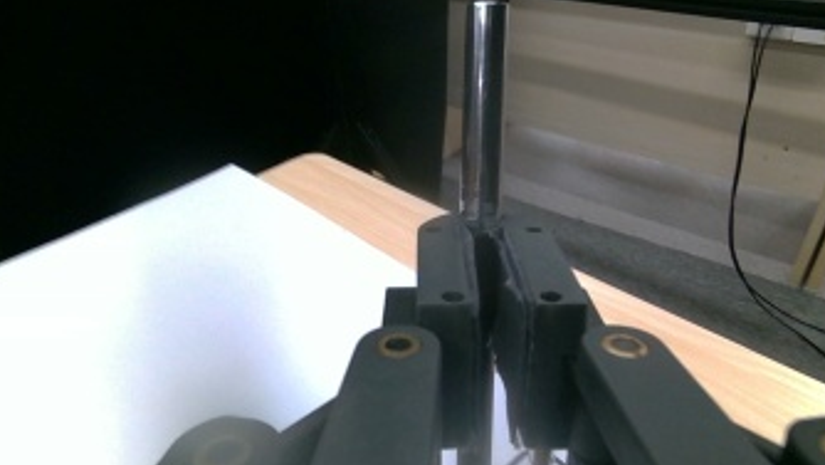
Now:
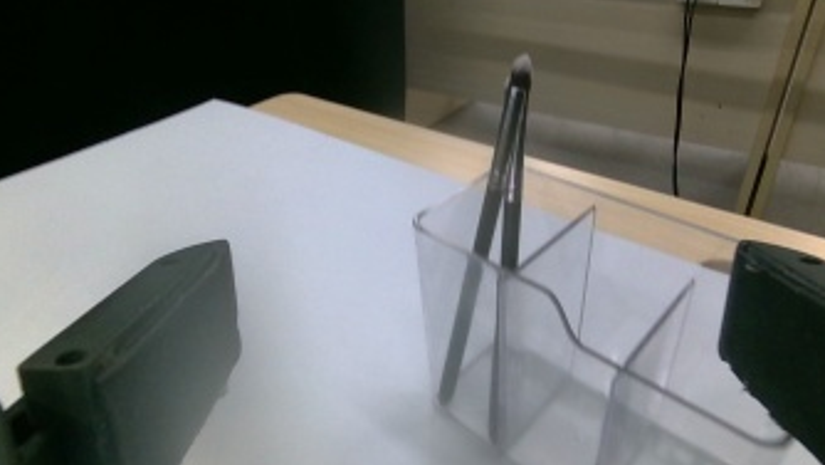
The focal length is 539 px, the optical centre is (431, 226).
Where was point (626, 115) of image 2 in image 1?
[680, 150]
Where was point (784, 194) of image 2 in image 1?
out of view
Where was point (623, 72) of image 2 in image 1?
[679, 106]
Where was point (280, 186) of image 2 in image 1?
[277, 302]
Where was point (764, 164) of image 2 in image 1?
out of view
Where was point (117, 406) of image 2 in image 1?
on the gripper
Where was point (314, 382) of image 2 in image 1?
out of view
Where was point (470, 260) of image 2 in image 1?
out of view
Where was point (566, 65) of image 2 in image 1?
[617, 94]
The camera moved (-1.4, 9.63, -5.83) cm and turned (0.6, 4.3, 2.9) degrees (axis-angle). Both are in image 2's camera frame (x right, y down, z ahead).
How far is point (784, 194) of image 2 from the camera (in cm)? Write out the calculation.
In image 1: out of view, so can't triangulate
Depth: about 150.1 cm
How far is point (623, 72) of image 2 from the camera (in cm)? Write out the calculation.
In image 1: (679, 106)
Lens distortion: small
Without the rotation = (679, 106) rotated by (-0.6, -4.3, -2.9) degrees = (625, 104)
Disparity in y = 104 - 72 = 32 px
Pixels from centre = 104 - 226 = -122 px
Depth = (focal length * move down - pixels from centre * move ahead) / disparity = (539 * 9.63 - (-122) * (-5.83)) / 32 = (5190.57 - 711.26) / 32 = 4479.31 / 32 = 140.0 cm
